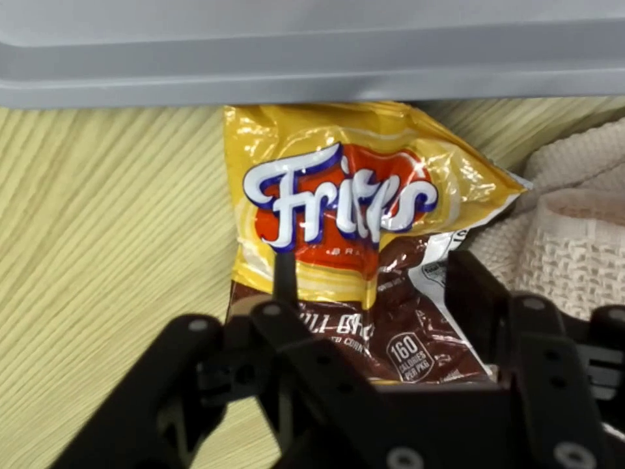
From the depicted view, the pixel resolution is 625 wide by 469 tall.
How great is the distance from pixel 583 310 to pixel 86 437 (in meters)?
0.158

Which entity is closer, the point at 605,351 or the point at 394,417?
the point at 394,417

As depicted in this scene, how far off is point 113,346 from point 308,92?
0.216 m

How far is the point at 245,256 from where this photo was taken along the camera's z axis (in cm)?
22.0

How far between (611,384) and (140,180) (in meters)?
0.192

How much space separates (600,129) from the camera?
0.585ft

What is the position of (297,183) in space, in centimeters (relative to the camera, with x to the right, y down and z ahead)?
(-0.6, -2.0, 18.9)

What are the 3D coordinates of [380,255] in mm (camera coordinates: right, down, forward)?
(28, 9, 202)

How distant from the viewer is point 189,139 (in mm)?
204

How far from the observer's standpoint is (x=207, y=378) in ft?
0.361

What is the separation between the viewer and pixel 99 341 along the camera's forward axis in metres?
0.295

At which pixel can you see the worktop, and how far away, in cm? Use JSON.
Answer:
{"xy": [48, 247], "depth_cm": 25.1}

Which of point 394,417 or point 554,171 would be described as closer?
point 394,417

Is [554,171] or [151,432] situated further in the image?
[554,171]

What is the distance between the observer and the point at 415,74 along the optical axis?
0.162 meters

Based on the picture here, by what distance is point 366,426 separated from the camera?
76mm

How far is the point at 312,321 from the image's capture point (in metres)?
0.204

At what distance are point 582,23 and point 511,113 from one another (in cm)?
3.6
